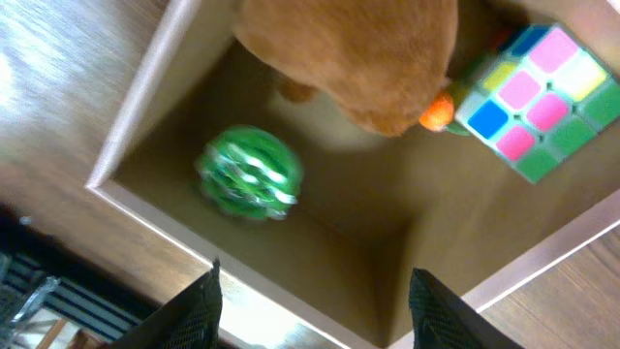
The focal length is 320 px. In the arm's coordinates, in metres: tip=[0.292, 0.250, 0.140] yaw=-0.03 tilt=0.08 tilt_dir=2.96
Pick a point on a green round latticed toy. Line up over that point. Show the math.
Green round latticed toy: at (250, 171)
Spot straight below the gripper: (324, 140)
Error right in the picture: about -0.043 m
Error up in the picture: about -0.005 m
Picture right, in the arm's axes = (cos(yaw), sin(yaw)) = (cos(-0.03), sin(-0.03)) = (1.000, -0.030)
Picture up, in the arm's axes = (-sin(yaw), cos(yaw)) = (0.030, 1.000)
Move = error right * picture right + error up * picture up = -0.043 * (1.000, -0.030) + (-0.005) * (0.030, 1.000) = (-0.043, -0.004) m
New position = tip + move = (0.292, 0.250) + (-0.043, -0.004) = (0.249, 0.246) m
Distance to move = sqrt((-0.043)^2 + (-0.004)^2) = 0.043 m
Lined up before moving (within 0.02 m)? 0.043 >= 0.02, so no
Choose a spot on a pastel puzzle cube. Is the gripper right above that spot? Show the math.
Pastel puzzle cube: at (539, 106)
Spot straight below the gripper: (324, 140)
Error right in the picture: about 0.105 m
Error up in the picture: about 0.039 m
Picture right, in the arm's axes = (cos(yaw), sin(yaw)) = (cos(-0.03), sin(-0.03)) = (1.000, -0.030)
Picture up, in the arm's axes = (-sin(yaw), cos(yaw)) = (0.030, 1.000)
Move = error right * picture right + error up * picture up = 0.105 * (1.000, -0.030) + 0.039 * (0.030, 1.000) = (0.106, 0.036) m
New position = tip + move = (0.292, 0.250) + (0.106, 0.036) = (0.398, 0.286) m
Distance to move = sqrt(0.106^2 + 0.036^2) = 0.112 m
Lined up (within 0.02 m)? 0.112 >= 0.02, so no
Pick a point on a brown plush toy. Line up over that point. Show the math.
Brown plush toy: at (362, 49)
Spot straight below the gripper: (324, 140)
Error right in the picture: about 0.018 m
Error up in the picture: about 0.065 m
Picture right, in the arm's axes = (cos(yaw), sin(yaw)) = (cos(-0.03), sin(-0.03)) = (1.000, -0.030)
Picture up, in the arm's axes = (-sin(yaw), cos(yaw)) = (0.030, 1.000)
Move = error right * picture right + error up * picture up = 0.018 * (1.000, -0.030) + 0.065 * (0.030, 1.000) = (0.020, 0.064) m
New position = tip + move = (0.292, 0.250) + (0.020, 0.064) = (0.312, 0.314) m
Distance to move = sqrt(0.020^2 + 0.064^2) = 0.067 m
Lined up before moving (within 0.02 m)? 0.067 >= 0.02, so no
